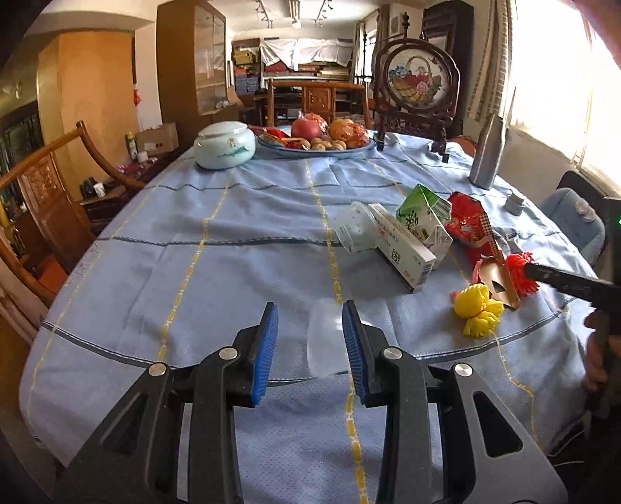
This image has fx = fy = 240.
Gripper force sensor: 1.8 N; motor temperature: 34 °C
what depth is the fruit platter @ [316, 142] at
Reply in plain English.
The range from the camera to the fruit platter @ [316, 142] is 21.1 in.
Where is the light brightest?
At the window on the right.
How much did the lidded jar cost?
Can't tell from the photo.
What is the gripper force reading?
1.8 N
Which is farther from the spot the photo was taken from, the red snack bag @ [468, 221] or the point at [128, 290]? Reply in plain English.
Ranking the red snack bag @ [468, 221] and the point at [128, 290] by depth, the farther comes out as the red snack bag @ [468, 221].
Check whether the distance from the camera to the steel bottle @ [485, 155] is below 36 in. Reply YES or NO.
YES
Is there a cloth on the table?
Yes, a blue-grey one.
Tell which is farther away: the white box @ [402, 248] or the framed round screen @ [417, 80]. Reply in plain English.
Of the white box @ [402, 248] and the framed round screen @ [417, 80], the one farther from the camera is the framed round screen.
